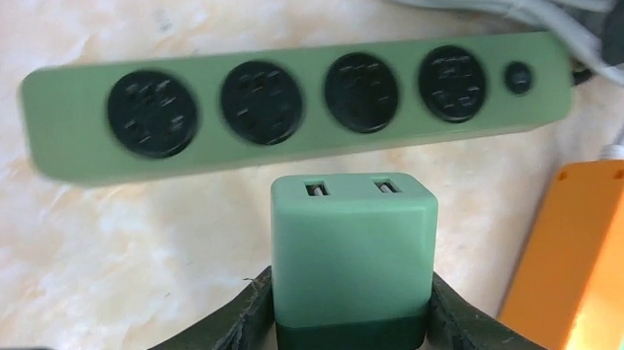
If a vertical crop line were drawn between the green power strip @ (129, 121) and the orange USB strip @ (606, 207), which side, right or left, should you keep to retain the green power strip @ (129, 121)?
Left.
On which side should I place a label so it sits over the orange USB strip @ (606, 207), right or left?
Right.
Sweeping upward from the bottom border of the picture, would the orange USB strip @ (606, 207) be reached after the green power strip @ (129, 121)?
No.
If I poke the green power strip @ (129, 121) on its right side, will it slide toward the centre of the photo?
No.
